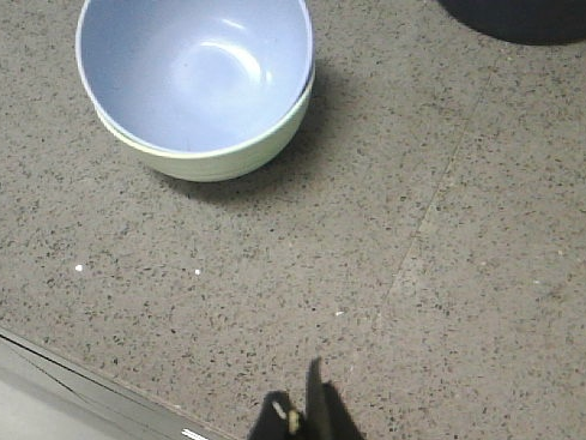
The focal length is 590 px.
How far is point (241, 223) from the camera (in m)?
0.365
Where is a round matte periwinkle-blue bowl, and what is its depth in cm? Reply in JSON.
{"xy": [191, 77], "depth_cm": 38.7}
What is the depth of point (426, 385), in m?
0.309
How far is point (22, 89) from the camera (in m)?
0.435
